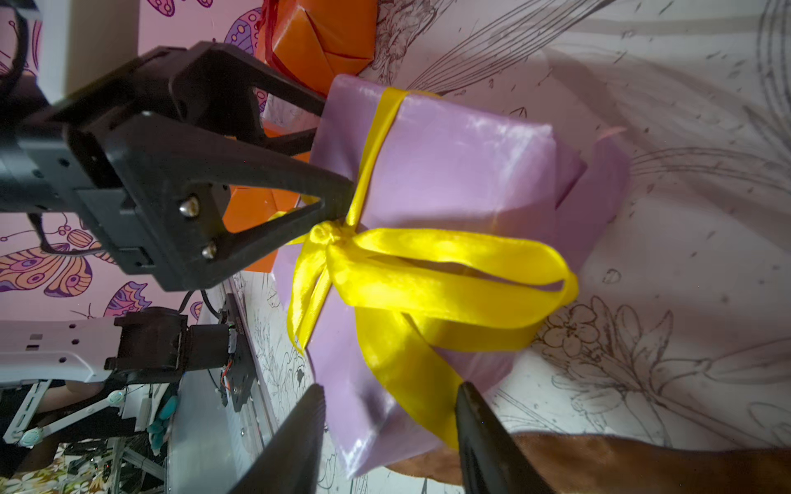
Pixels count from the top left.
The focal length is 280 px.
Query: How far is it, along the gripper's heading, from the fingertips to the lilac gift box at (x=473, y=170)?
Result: About 2.3 centimeters.
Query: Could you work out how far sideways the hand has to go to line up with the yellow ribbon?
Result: 0.8 centimeters to the right, more or less.
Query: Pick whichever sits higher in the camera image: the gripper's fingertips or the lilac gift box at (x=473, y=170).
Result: In the camera image, the lilac gift box at (x=473, y=170) appears higher than the gripper's fingertips.
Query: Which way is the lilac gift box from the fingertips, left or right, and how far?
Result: 2.5 centimeters to the right.
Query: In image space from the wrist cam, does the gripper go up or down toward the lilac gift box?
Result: Needs to go up.
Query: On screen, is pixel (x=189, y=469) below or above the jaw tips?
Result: Pixel (x=189, y=469) appears below the jaw tips in the picture.
